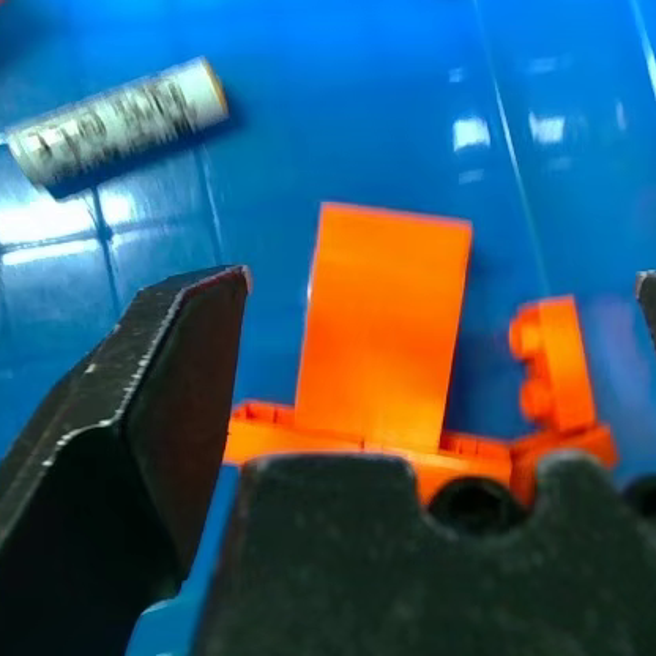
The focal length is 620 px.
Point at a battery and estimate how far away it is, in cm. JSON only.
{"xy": [84, 136], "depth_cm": 13.9}
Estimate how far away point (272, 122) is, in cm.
15.7
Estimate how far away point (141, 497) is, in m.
0.063
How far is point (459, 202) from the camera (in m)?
0.161
